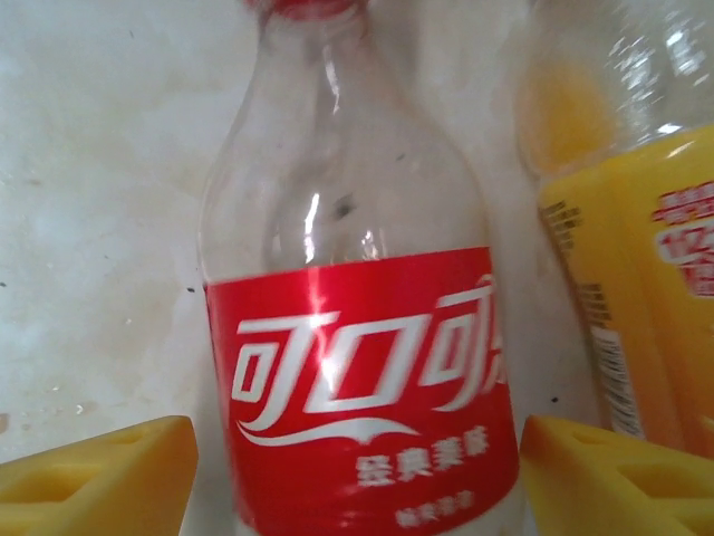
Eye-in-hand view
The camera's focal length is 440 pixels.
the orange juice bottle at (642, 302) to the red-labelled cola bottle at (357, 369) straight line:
8.0 centimetres
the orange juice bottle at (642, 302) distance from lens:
10.7 centimetres
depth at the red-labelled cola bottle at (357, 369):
6.9 centimetres
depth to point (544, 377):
14.6 centimetres
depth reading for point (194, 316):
12.0 centimetres
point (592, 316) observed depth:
12.6 centimetres
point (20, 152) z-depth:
11.2 centimetres
